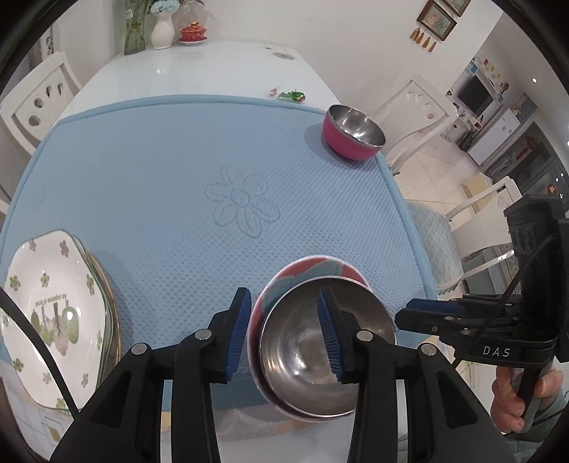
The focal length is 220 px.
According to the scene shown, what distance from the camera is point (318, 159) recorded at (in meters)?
0.346

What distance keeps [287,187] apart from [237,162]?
8.2cm

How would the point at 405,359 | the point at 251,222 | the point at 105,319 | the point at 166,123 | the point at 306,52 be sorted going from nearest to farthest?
1. the point at 405,359
2. the point at 105,319
3. the point at 251,222
4. the point at 166,123
5. the point at 306,52

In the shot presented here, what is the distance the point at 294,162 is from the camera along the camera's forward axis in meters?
0.327

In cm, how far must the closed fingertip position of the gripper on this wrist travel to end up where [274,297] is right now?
3.4

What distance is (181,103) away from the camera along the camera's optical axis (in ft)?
1.083

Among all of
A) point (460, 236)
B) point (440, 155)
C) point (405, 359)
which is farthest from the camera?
point (440, 155)

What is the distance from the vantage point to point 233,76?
441mm

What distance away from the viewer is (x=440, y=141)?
280.1 centimetres

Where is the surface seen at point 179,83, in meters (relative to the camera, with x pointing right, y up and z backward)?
(-0.241, 0.361, -0.377)

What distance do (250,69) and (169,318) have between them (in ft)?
2.076

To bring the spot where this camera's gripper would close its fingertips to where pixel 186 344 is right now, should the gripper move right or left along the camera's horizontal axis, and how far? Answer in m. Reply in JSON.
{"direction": "left", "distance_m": 0.036}

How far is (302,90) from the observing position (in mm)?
489

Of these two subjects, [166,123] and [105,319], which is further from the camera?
[166,123]

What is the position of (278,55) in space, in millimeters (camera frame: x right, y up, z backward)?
(-11, 691, -615)

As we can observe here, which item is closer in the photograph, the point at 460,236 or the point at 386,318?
the point at 386,318

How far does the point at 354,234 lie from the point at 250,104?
1.034ft

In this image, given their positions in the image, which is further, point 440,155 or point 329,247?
point 440,155

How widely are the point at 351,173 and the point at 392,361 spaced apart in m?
0.345

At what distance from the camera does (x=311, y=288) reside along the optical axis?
6.78 inches

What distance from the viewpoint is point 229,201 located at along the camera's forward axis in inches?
10.53

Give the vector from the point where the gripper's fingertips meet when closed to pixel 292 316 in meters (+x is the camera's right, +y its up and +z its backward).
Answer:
(0.009, -0.028, -0.037)

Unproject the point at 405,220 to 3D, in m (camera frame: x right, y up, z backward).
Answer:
(0.218, 0.030, -0.341)

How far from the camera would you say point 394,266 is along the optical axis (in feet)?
0.959

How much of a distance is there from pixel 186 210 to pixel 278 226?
116mm

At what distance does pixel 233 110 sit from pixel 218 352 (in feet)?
1.311

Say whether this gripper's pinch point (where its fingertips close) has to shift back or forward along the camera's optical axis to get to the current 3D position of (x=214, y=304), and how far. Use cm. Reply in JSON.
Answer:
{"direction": "forward", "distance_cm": 7.9}
